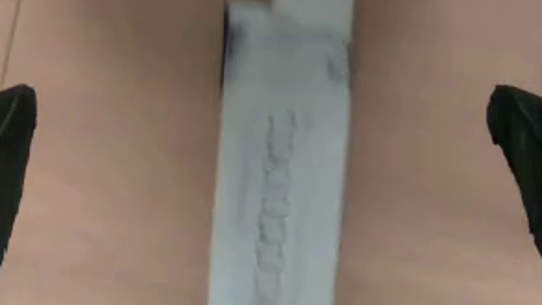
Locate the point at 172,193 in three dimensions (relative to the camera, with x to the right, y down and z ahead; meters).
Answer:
(-0.037, 0.015, 0.227)

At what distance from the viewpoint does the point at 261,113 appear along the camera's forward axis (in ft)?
0.72

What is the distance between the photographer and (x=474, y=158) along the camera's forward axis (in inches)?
9.31

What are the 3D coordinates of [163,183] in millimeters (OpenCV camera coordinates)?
(-41, 11, 227)

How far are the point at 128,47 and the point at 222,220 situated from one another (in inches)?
3.00

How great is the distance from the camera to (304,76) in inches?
8.64

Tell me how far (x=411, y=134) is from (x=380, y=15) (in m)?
0.05

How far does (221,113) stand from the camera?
0.729 feet

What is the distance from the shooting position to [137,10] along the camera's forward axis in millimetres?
231

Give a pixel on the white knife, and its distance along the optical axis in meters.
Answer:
[278, 209], 0.217 meters

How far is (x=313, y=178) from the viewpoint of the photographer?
21.8 cm

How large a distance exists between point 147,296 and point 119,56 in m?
0.09

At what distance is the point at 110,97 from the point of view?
22.7 cm

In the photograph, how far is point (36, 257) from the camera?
22.1cm

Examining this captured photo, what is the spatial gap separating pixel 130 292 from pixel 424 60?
0.466 ft
